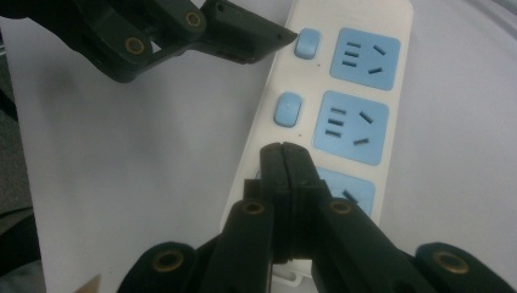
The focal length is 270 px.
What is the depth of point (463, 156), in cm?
15.8
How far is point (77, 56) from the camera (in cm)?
18.3
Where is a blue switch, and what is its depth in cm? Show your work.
Pixel: (289, 100)
Opposite edges: (283, 126), (292, 93)
Size in the image = sqrt((292 - 283)**2 + (126 - 93)**2) = 34 px
True size ~ 1.8 cm
Depth = focal length * true size / size in the image = 270 * 1.8 / 34 = 14.3 cm
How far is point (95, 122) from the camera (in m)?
0.168
